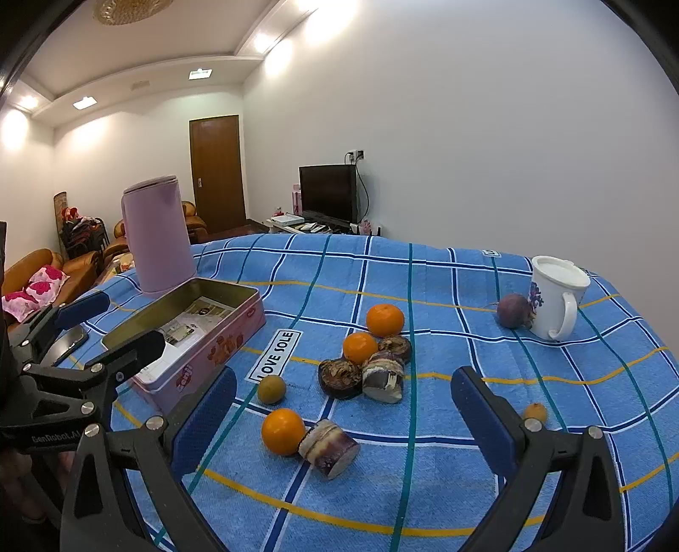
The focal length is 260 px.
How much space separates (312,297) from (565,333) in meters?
0.36

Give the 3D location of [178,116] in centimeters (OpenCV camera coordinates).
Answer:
(-261.7, -280.7, 284.0)

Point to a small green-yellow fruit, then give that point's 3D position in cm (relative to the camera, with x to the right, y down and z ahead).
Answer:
(271, 388), at (-6.4, 8.7, 22.0)

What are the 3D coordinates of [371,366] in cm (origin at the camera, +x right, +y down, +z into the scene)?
(2.6, 6.6, 22.6)

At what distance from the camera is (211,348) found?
0.25 metres

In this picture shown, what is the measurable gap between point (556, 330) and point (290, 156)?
2.92m

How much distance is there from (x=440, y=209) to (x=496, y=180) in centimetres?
39.9

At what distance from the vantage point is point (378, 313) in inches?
12.23

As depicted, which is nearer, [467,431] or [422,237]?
[467,431]

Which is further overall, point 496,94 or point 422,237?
point 422,237

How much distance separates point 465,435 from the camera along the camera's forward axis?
17.9 centimetres

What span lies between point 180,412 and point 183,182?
4515 mm

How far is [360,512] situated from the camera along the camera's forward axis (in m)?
0.13

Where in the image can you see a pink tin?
(191, 340)

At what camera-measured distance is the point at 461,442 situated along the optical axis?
173 mm

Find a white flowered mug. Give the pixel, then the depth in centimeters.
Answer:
[553,295], 25.4 centimeters

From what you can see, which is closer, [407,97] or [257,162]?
[407,97]

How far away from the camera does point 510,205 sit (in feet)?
3.36

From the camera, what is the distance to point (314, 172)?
2.03m

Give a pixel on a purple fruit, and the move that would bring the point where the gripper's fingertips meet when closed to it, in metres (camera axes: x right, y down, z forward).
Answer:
(512, 310), offset (0.227, -0.012, 0.166)

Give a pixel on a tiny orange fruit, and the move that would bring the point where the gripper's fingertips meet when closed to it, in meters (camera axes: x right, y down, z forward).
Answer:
[535, 411], offset (0.173, 0.070, 0.039)

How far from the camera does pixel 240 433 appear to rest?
190 mm
